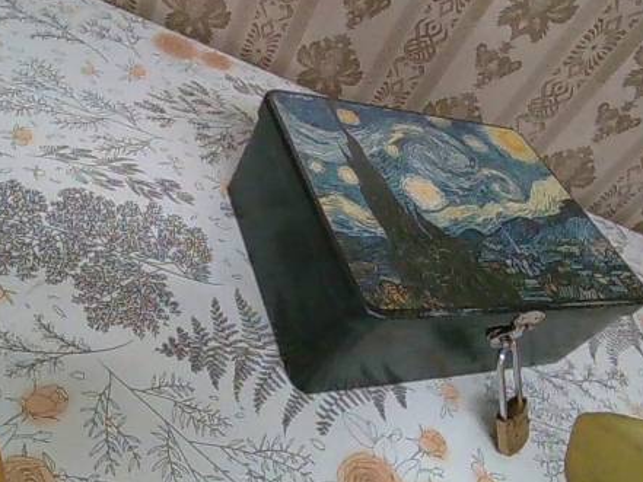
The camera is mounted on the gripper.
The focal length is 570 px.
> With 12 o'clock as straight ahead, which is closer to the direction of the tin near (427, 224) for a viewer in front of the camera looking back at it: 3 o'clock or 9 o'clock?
9 o'clock
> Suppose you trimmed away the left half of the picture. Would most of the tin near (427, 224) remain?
yes
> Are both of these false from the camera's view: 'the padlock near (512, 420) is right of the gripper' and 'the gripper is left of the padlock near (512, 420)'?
no
